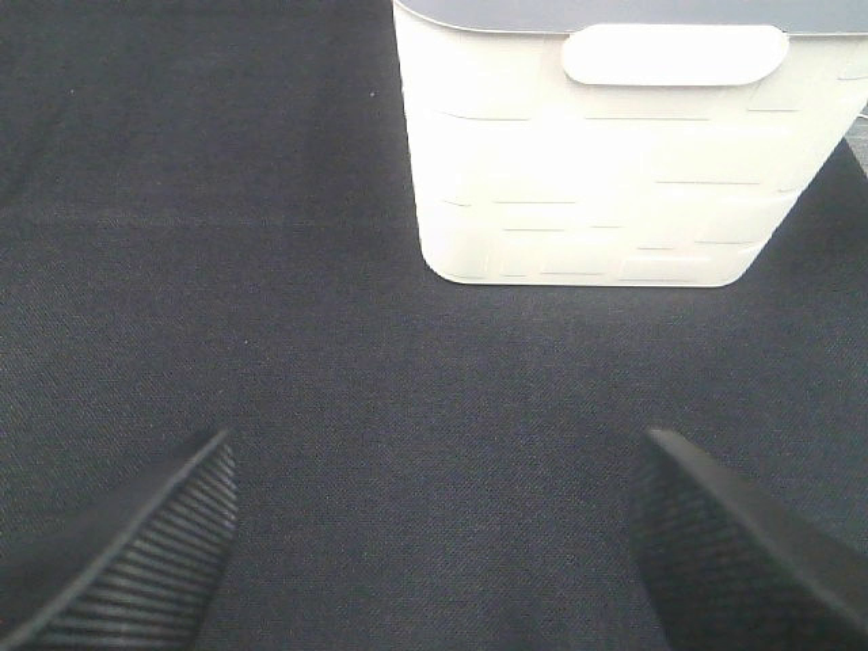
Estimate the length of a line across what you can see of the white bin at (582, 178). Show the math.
Real size ≈ 20.1 cm
Opposite edges: (408, 143), (837, 143)
Size in pixels = 837 − 408 = 429 px
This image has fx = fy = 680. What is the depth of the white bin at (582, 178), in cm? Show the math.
Distance from the camera = focal length × real size / size in pixels = 680 × 20.1 / 429 = 31.9 cm
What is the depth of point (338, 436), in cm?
35.5
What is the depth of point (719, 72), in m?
0.28
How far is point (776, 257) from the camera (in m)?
0.43
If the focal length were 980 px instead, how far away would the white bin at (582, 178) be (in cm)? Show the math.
Distance from the camera = focal length × real size / size in pixels = 980 × 20.1 / 429 = 45.9 cm
